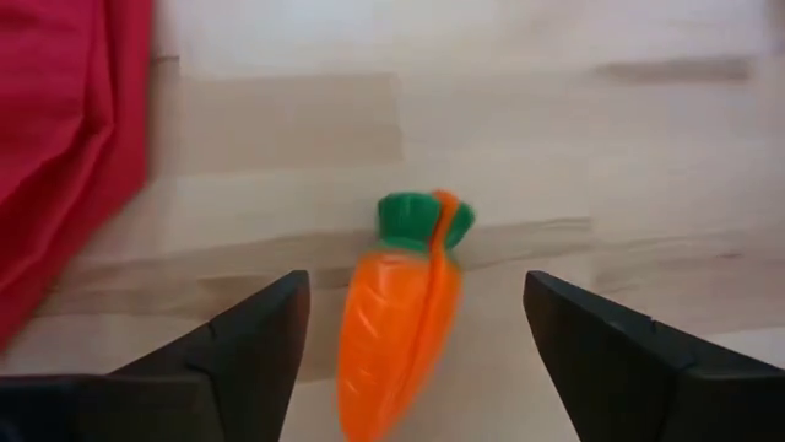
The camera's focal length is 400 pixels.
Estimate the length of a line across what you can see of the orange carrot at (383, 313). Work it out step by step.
True size ≈ 3.6 cm
Opposite edges: (346, 305), (450, 328)
Size in pixels = √((450 − 346)² + (328 − 305)²) = 107 px
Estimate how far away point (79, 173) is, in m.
0.145
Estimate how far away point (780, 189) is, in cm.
18.4
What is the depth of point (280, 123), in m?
0.175
